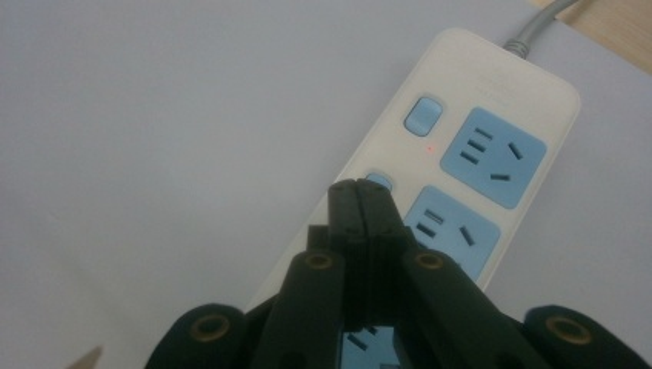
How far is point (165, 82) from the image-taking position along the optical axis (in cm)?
18.3

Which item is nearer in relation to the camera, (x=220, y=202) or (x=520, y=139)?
(x=520, y=139)

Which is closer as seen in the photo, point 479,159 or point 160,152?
point 479,159

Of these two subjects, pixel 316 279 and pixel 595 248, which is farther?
pixel 595 248

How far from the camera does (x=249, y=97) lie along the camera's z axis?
0.592 feet

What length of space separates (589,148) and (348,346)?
16.0cm

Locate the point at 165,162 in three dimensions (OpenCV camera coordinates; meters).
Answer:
(-0.082, -0.011, 0.171)

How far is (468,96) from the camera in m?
0.148

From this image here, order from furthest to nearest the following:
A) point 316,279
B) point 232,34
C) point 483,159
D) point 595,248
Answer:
point 232,34, point 595,248, point 483,159, point 316,279

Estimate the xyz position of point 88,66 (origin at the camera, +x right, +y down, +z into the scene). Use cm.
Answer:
(-13.3, -6.6, 18.5)

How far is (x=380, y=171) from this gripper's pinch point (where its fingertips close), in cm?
3.2

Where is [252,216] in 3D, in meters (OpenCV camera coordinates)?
(-0.035, 0.016, 0.164)

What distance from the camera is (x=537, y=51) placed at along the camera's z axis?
188mm

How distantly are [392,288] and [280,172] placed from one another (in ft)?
0.338

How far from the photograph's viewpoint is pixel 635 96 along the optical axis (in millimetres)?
181

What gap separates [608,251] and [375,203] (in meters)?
0.142

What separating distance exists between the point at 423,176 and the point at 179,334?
10.9cm

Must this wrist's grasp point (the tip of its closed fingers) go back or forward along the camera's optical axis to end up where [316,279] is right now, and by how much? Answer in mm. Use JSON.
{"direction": "back", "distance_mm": 47}

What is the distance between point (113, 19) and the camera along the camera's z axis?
0.193 meters

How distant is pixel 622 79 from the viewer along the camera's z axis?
184 mm

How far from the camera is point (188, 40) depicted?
0.622 feet

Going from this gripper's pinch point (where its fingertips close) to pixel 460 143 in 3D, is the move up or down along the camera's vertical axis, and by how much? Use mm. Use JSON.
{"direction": "up", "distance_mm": 24}

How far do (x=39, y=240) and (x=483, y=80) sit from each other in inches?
8.80

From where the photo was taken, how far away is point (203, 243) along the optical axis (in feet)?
0.527

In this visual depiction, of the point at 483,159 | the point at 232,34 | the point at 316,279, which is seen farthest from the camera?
the point at 232,34

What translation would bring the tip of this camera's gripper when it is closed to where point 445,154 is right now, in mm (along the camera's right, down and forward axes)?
(41, -19, 28)

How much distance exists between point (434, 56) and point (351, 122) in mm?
51
